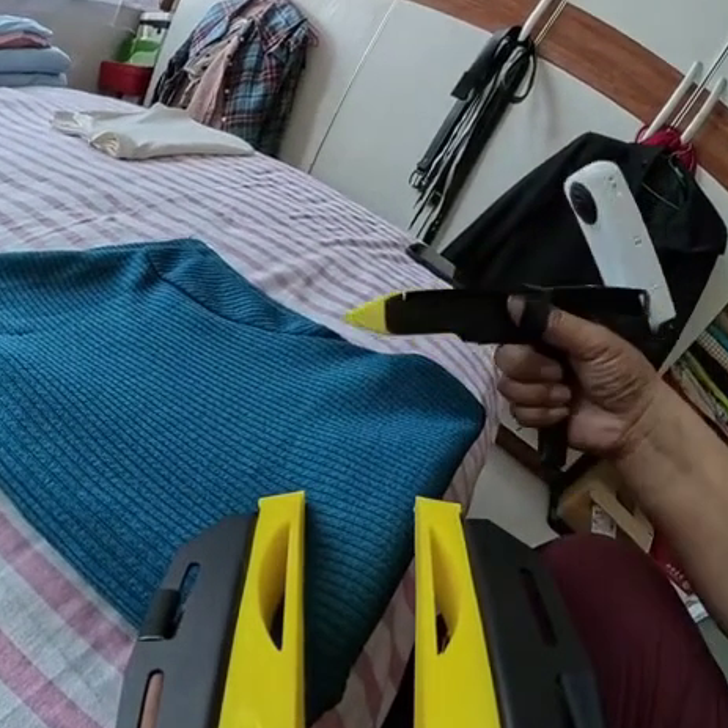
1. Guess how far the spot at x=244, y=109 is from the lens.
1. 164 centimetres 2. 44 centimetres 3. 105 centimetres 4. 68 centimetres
1
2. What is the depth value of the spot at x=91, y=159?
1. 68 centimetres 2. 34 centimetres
1
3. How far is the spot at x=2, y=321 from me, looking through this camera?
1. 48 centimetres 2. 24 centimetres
2
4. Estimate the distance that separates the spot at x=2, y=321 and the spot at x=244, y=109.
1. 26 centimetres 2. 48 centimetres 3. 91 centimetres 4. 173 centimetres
4
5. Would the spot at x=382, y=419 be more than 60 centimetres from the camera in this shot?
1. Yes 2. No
2
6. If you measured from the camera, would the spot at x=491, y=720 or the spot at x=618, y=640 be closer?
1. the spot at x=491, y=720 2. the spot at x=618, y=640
1
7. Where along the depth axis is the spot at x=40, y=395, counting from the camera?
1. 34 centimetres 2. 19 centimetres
2
